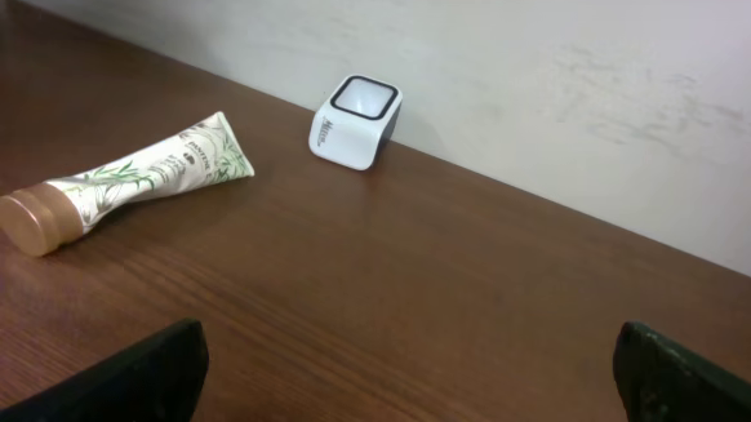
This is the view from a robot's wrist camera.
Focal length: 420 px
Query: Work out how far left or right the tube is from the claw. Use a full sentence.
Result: In the left-right direction, the tube is displaced from the claw by 25.4 centimeters to the left.
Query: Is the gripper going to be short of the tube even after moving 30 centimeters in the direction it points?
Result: nope
